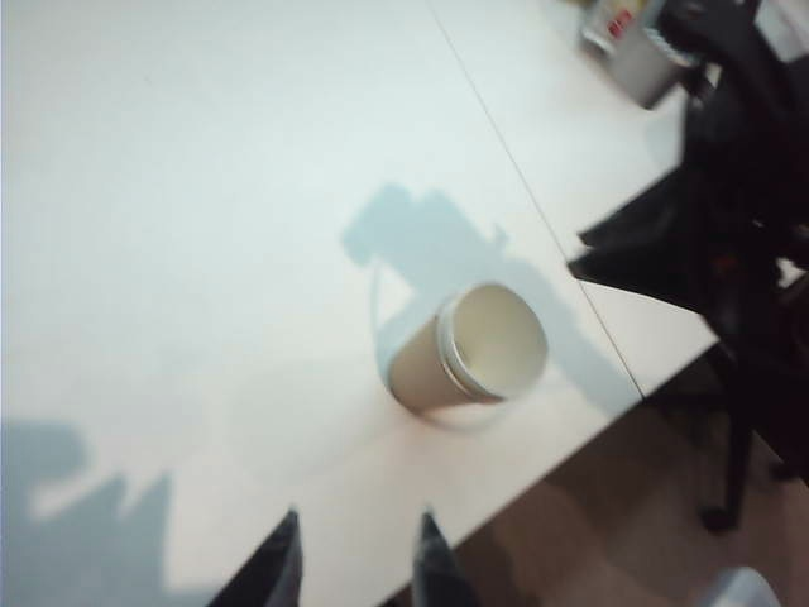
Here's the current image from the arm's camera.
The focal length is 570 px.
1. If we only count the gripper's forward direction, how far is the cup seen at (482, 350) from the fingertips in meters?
0.278
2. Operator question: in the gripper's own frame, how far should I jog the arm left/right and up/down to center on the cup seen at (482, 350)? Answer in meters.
0.054 right, 0.148 down
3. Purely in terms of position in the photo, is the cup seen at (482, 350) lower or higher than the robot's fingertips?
higher
